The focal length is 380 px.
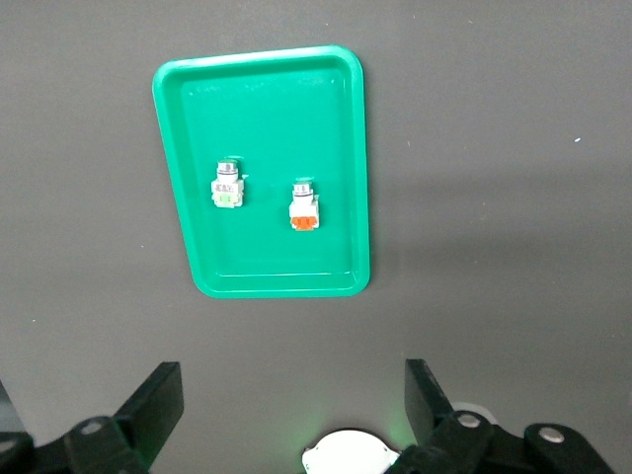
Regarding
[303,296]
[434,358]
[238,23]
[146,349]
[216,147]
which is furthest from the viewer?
[146,349]

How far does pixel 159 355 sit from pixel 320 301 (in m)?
0.31

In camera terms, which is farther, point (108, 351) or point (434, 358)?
point (108, 351)

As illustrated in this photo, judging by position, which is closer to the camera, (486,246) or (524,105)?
(524,105)

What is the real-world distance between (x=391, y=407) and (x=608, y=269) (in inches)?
15.75

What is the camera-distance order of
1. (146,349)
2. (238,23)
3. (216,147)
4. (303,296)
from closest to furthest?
(238,23) < (216,147) < (303,296) < (146,349)

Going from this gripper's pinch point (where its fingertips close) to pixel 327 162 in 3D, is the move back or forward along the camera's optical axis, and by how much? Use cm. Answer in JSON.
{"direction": "forward", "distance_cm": 35.5}

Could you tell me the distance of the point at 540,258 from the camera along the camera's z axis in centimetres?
53.7

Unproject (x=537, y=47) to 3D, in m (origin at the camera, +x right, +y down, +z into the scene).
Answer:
(0.256, -0.227, 0.444)

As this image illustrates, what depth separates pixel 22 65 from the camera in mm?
514

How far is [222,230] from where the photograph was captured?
1.881 feet

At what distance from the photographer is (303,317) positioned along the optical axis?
2.024 feet

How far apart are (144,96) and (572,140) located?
1.832ft

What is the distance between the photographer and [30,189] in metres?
0.58

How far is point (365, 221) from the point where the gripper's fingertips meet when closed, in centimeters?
37.0

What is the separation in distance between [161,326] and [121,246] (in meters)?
0.15

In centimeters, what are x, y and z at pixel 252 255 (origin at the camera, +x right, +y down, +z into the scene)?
(-10.2, 2.1, 58.5)

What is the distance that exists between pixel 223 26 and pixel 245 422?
65.6 centimetres

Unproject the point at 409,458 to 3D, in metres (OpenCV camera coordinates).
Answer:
(0.020, 0.048, 0.084)

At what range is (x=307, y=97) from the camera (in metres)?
0.49

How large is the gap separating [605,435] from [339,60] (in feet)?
2.42

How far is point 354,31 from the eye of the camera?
1.503 ft

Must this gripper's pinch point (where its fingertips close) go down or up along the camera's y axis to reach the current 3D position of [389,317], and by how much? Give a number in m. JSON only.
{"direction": "down", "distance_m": 0.057}

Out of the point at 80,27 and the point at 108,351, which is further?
the point at 108,351

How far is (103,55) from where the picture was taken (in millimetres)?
497

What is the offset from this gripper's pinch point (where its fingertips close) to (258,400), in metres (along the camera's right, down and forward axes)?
(-0.100, 0.227, 0.530)

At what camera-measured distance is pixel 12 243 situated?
0.62m
